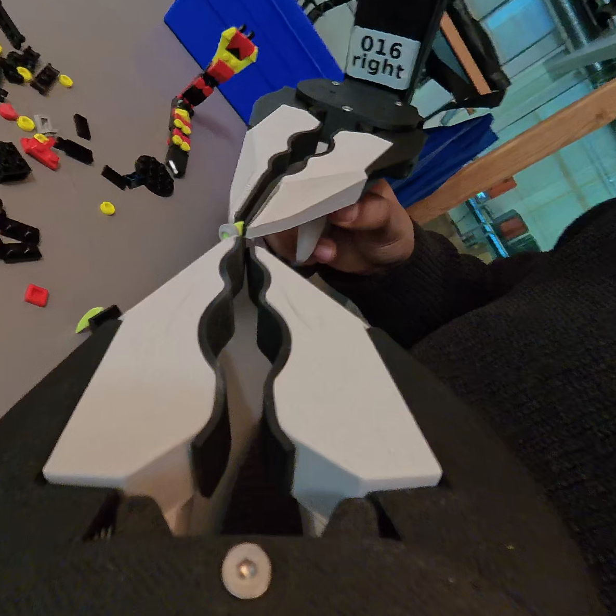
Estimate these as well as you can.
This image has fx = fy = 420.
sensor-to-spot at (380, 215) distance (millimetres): 242
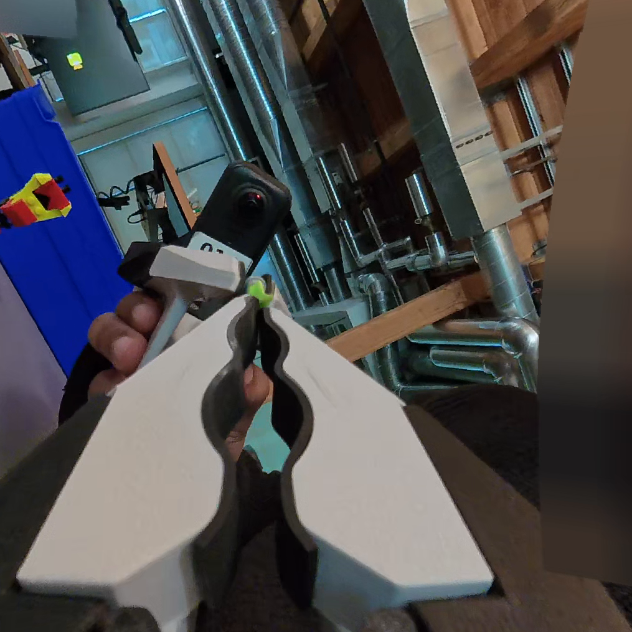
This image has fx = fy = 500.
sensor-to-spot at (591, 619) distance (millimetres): 62
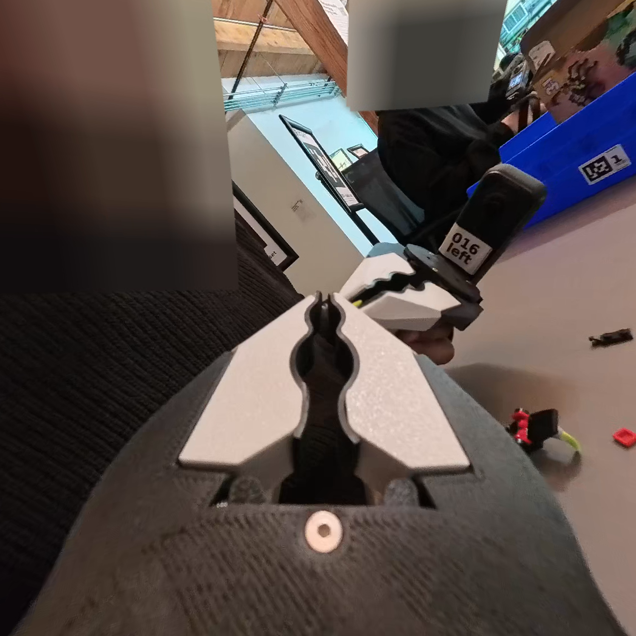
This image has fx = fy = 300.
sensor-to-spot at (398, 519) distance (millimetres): 51
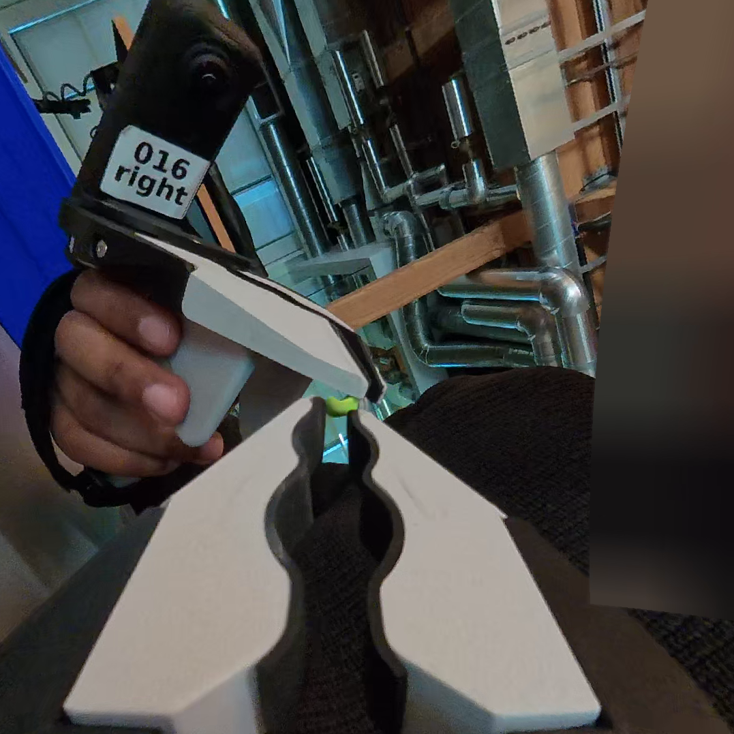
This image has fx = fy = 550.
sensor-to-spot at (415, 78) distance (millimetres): 4368
